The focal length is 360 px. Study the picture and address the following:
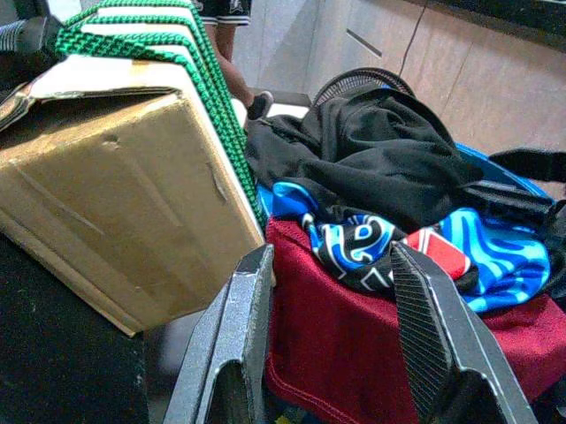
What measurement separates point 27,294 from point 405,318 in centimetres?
18.8

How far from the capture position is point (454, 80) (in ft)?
2.781

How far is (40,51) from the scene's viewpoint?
17.5 centimetres

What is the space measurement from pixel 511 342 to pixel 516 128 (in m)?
0.602

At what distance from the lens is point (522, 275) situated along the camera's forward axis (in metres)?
0.229

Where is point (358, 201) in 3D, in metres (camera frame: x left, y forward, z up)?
(-0.049, 0.260, 0.006)

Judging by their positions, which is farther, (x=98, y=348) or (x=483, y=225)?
(x=483, y=225)

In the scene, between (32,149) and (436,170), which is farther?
(436,170)

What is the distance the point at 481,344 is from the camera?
2.71 inches

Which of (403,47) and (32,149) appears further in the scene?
(403,47)

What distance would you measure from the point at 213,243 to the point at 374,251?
0.330ft

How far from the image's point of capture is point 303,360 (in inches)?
9.96

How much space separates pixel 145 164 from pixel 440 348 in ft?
0.488

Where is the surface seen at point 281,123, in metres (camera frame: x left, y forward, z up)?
(0.008, 0.329, 0.079)

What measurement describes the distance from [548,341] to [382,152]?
0.166 metres

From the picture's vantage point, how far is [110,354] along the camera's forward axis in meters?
0.225

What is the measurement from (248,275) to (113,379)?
0.192m

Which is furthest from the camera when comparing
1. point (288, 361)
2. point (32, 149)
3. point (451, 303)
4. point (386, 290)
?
point (288, 361)

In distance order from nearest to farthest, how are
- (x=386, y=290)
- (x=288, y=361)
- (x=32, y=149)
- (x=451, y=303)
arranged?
1. (x=451, y=303)
2. (x=32, y=149)
3. (x=386, y=290)
4. (x=288, y=361)

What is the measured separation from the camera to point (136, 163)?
169mm

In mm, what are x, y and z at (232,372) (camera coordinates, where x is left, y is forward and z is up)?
(11, 67, -30)

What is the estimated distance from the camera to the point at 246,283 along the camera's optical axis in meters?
0.082

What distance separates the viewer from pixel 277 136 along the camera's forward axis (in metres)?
0.312
